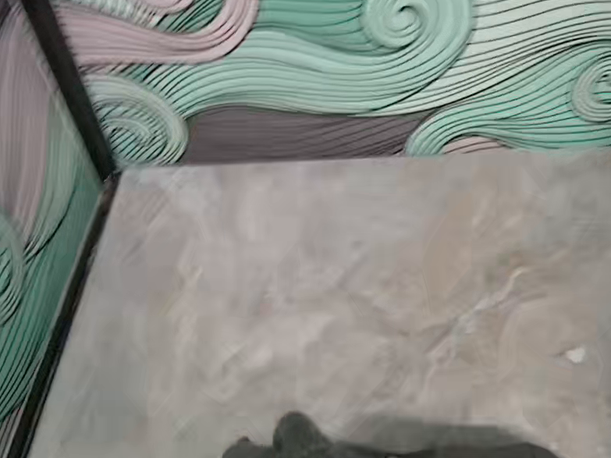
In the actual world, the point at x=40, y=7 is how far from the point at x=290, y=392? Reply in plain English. About 50.4 cm apart.
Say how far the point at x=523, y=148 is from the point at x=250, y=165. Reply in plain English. I get 39.5 cm.
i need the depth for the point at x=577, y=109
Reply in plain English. 73.6 cm from the camera.
